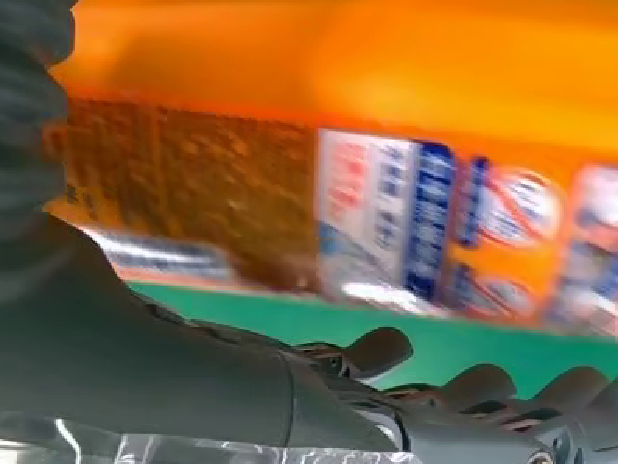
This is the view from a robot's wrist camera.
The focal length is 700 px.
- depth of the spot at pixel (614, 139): 129 millimetres
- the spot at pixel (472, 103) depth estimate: 132 millimetres
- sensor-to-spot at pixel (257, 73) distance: 139 millimetres
